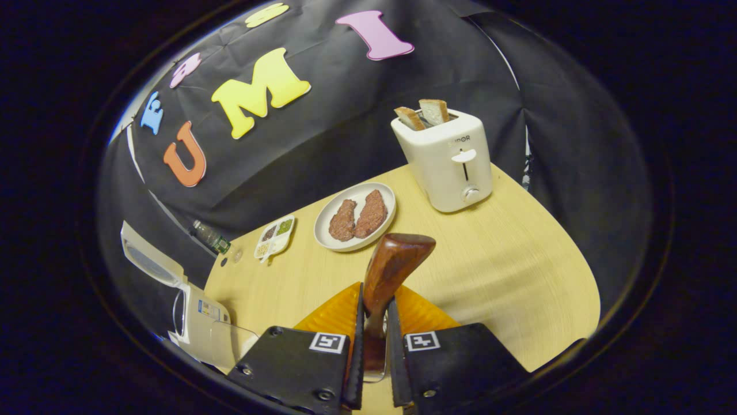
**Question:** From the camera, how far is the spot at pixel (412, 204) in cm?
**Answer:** about 37.9 cm

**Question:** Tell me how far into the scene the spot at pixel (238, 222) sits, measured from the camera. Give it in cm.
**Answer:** about 73.1 cm

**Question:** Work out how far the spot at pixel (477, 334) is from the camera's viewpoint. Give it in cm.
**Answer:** about 5.6 cm

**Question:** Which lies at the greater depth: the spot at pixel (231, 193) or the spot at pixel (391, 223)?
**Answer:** the spot at pixel (231, 193)

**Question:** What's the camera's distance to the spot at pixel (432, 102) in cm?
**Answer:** about 27.4 cm

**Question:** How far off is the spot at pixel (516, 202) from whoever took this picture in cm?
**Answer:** about 25.4 cm

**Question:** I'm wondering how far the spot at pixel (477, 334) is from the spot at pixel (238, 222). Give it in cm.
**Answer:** about 96.5 cm

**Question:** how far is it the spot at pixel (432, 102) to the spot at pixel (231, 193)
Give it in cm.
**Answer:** about 81.6 cm

